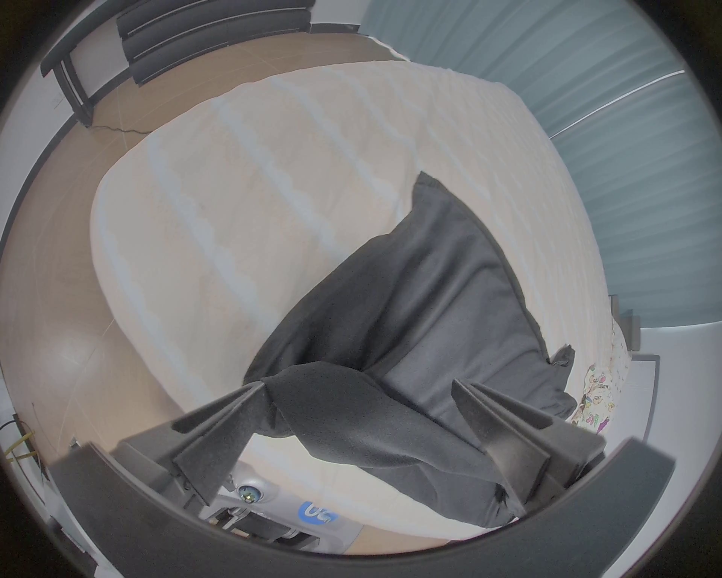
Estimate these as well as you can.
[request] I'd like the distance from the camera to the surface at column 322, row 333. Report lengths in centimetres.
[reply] 14
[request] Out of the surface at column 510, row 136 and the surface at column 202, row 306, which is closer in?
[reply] surface at column 202, row 306
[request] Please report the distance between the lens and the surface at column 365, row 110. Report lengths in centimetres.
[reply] 18
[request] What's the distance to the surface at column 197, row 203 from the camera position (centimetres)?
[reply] 12
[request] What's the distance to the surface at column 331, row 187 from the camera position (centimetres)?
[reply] 16
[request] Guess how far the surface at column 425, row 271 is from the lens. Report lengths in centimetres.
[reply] 17
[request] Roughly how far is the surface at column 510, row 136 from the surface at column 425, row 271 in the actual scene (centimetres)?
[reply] 49
